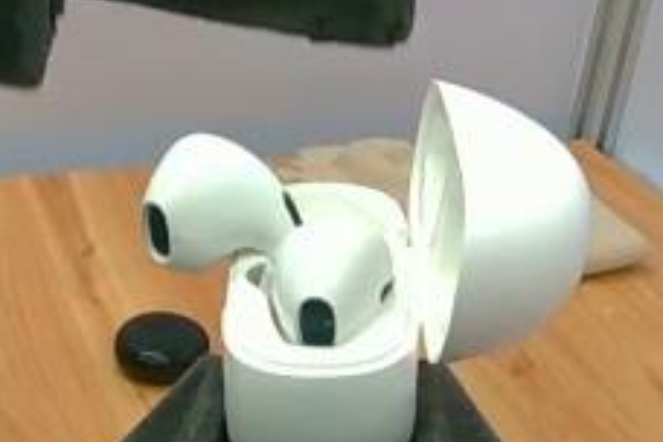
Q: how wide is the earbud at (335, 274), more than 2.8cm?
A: no
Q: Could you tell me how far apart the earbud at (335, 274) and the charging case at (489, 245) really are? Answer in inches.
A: 0.7in
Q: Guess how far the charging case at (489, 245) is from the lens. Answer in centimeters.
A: 11.9cm
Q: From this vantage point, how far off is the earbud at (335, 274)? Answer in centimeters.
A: 11.5cm
